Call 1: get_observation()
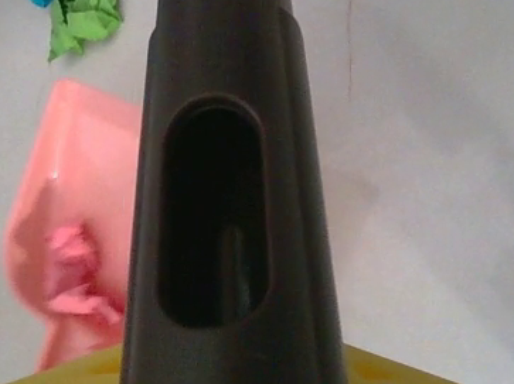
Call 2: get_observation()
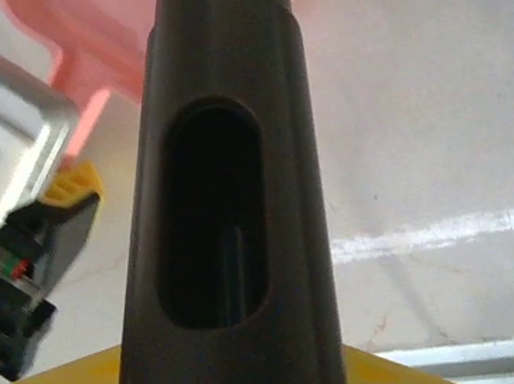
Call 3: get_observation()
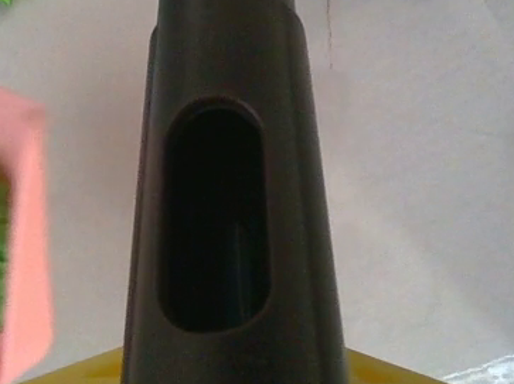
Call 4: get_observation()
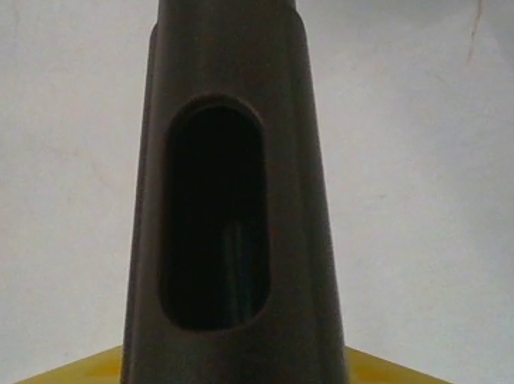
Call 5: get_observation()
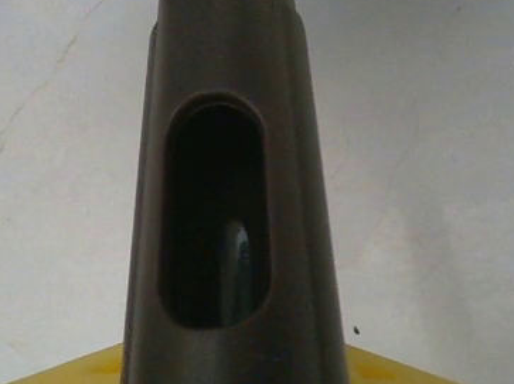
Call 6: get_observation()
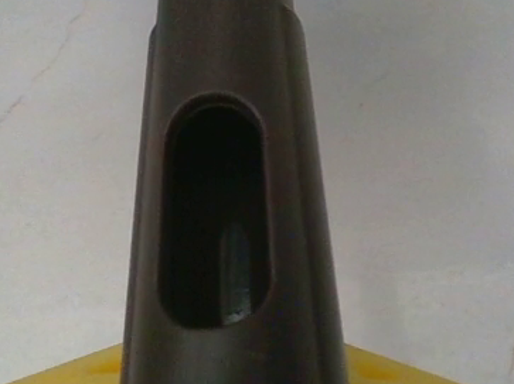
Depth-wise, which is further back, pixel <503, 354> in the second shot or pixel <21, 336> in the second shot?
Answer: Farther: pixel <503, 354> in the second shot
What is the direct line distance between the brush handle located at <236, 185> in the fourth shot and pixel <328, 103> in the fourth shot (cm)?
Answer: approx 14.5 cm
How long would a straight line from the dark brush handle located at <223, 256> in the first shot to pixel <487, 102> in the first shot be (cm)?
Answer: Roughly 24.9 cm in a straight line.
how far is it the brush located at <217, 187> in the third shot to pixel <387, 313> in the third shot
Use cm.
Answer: roughly 19.5 cm
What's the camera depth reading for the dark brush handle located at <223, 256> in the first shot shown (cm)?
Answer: Its depth is about 6.4 cm.
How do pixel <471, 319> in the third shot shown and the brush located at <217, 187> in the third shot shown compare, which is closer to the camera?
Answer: That would be the brush located at <217, 187> in the third shot shown.
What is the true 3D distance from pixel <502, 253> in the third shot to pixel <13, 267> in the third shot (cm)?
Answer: They're about 17.4 cm apart.
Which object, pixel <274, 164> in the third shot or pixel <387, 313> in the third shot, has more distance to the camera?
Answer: Pixel <387, 313> in the third shot lies farther out.
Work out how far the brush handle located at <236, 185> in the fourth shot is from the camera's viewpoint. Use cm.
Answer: Roughly 6.5 cm from the viewpoint.
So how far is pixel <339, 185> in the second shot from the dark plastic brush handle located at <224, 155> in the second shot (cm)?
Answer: Just about 19.8 cm.
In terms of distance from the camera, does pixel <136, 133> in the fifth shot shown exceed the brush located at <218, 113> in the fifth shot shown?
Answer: yes
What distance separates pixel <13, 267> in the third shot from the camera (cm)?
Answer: I'd estimate 18.1 cm.
